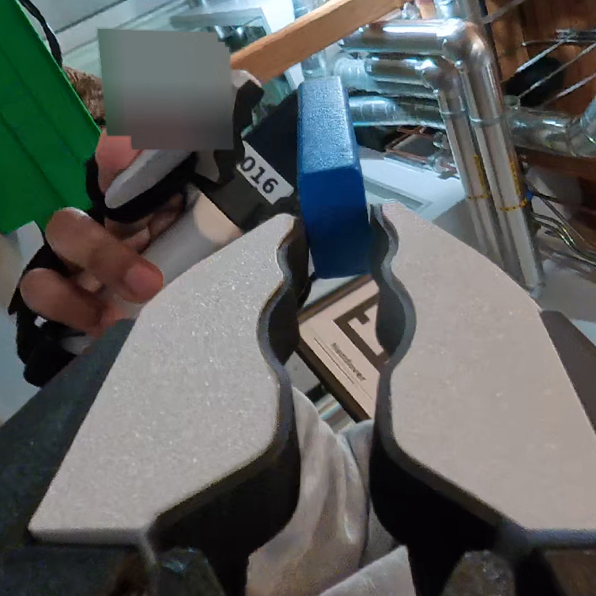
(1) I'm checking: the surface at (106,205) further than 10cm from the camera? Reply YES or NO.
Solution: YES
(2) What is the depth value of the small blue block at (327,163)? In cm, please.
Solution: 12.7
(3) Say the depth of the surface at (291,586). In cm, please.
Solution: 36.9
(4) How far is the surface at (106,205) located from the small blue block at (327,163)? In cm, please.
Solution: 12.8
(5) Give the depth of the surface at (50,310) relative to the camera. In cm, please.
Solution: 25.2
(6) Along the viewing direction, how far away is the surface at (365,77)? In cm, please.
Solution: 387.6
